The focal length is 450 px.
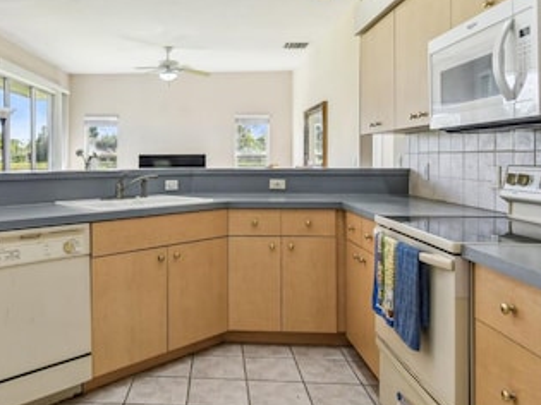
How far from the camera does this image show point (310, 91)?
21.6 ft

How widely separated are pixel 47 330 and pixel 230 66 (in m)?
6.00

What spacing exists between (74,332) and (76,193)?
33.9 inches

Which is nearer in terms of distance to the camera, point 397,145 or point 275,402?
point 275,402

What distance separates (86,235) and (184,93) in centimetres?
613

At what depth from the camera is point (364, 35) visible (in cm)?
318

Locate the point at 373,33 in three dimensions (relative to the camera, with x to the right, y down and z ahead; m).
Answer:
(0.65, -1.12, 3.03)

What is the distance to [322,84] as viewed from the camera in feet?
19.2

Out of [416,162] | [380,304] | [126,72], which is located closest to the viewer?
[380,304]

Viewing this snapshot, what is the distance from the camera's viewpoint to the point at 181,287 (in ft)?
8.28

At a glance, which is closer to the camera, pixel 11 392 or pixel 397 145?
pixel 11 392

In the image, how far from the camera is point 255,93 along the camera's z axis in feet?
25.9

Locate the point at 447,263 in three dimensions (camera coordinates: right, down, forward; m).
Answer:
(0.53, 0.18, 1.56)

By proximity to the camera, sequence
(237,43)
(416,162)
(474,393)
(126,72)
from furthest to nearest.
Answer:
(126,72) > (237,43) > (416,162) > (474,393)

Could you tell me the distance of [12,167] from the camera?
5.78m

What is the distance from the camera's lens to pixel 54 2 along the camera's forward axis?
391 cm

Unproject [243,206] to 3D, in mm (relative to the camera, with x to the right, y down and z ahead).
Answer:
(-186, 15, 2752)

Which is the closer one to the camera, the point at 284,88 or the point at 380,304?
the point at 380,304

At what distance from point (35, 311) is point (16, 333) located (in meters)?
0.11

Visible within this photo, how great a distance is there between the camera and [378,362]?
235cm

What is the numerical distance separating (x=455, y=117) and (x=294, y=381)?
1.49 meters

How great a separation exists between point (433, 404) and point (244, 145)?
6574mm

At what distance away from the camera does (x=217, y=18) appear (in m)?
4.70
